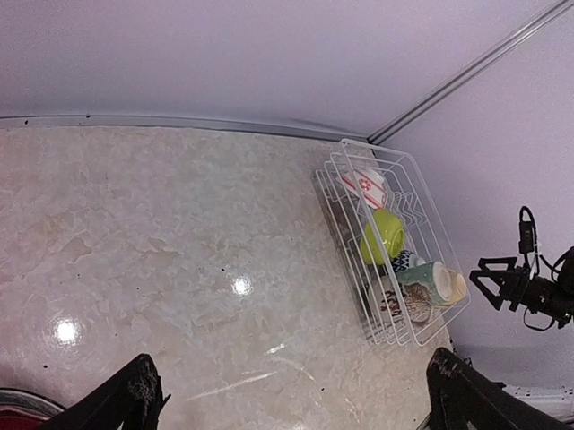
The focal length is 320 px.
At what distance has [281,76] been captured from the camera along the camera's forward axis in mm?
539

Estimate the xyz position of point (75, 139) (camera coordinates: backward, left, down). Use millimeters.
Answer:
(-379, 308, -110)

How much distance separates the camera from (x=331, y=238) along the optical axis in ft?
2.029

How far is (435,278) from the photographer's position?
48.2 cm

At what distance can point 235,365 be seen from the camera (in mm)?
392

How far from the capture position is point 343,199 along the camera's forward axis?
2.236 feet

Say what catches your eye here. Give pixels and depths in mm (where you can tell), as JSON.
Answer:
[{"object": "marbled tabletop", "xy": [179, 233], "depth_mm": 430}, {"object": "rack", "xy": [408, 336]}]

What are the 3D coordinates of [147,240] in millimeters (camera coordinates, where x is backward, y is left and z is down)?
(-396, 188, 34)

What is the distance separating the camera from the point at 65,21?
26.1 centimetres

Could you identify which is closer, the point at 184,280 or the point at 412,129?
the point at 184,280

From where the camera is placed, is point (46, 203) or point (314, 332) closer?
point (46, 203)

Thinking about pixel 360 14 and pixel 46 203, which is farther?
pixel 360 14

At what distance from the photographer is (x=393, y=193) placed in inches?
33.31

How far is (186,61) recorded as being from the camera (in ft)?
1.376

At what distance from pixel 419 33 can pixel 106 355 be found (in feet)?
2.412

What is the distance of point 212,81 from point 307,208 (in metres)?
0.294

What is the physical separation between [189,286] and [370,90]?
0.577 meters

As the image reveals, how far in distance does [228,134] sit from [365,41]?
1.015 ft
